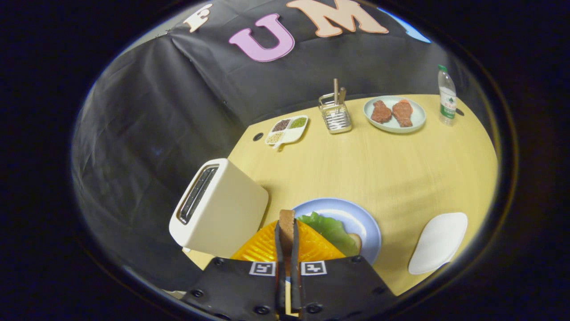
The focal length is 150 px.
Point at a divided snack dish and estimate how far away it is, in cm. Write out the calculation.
Pixel: (287, 130)
Endpoints: (264, 141), (308, 122)
Size in pixels = √((308 - 264)² + (141 - 122)²) = 48 px
True size ≈ 17.8 cm
Distance = focal length × true size / size in pixels = 150 × 17.8 / 48 = 55.6 cm
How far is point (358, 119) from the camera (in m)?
0.409
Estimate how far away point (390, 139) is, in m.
0.308
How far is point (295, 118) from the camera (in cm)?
54.1
